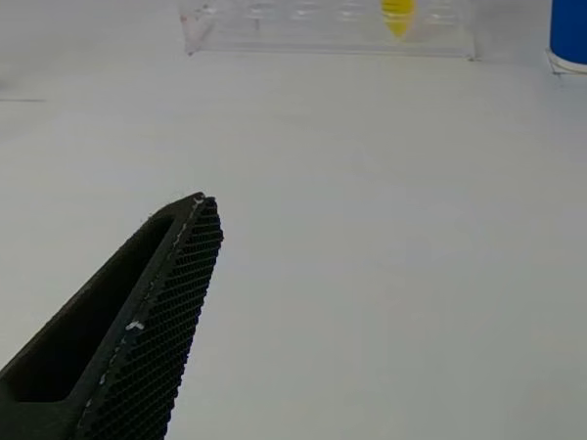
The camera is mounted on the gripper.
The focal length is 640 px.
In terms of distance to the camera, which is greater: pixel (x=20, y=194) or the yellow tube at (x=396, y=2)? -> yellow tube at (x=396, y=2)
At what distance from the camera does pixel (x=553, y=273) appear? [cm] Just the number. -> 29.9
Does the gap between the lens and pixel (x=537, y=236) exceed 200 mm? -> Yes
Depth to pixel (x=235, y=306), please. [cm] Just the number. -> 30.4
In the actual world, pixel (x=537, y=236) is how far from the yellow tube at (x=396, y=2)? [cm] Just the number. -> 25.5
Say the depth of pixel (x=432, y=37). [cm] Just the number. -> 53.3
